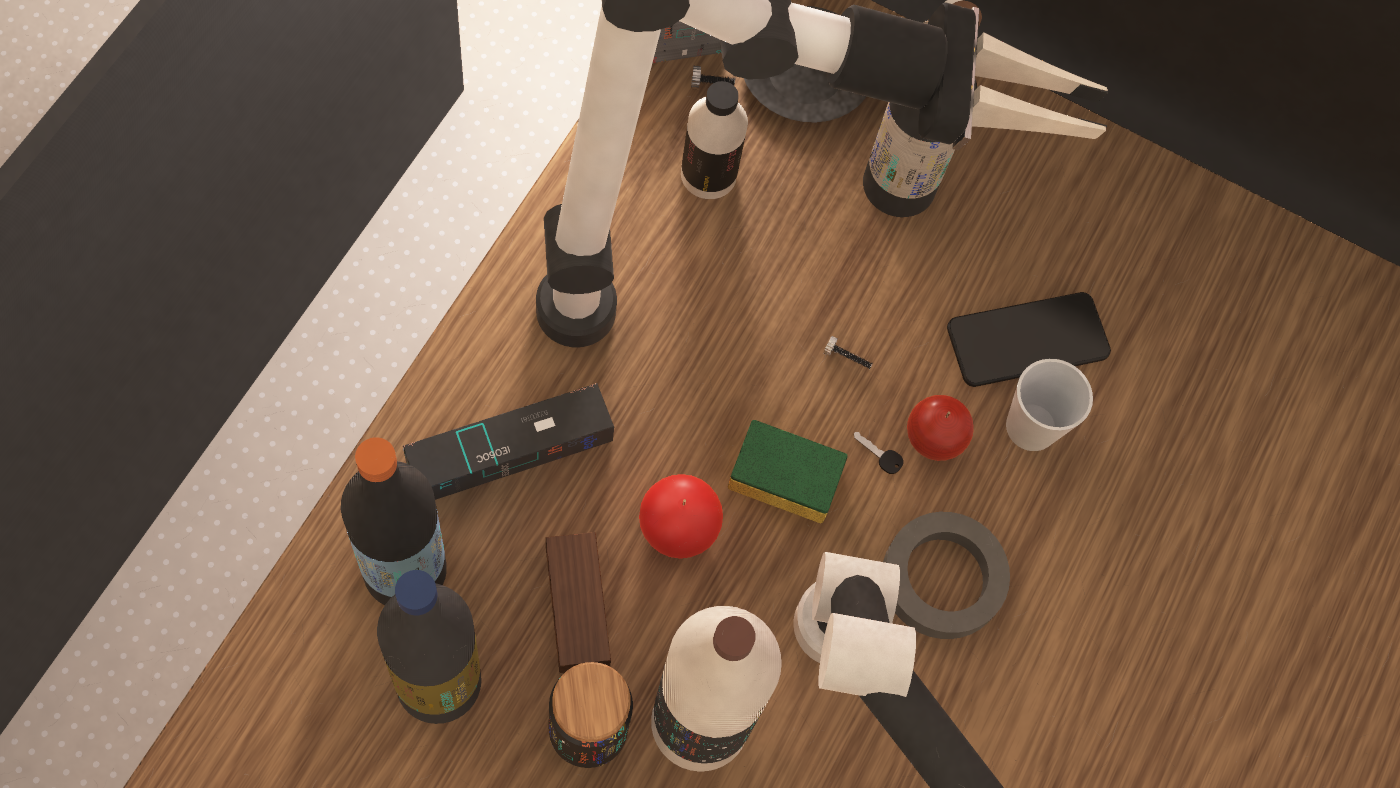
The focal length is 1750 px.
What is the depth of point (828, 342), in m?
1.696
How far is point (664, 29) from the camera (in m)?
1.766
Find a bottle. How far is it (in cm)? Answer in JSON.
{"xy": [430, 649], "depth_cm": 135.2}
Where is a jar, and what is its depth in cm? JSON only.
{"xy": [589, 714], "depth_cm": 143.8}
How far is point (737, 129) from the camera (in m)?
1.665
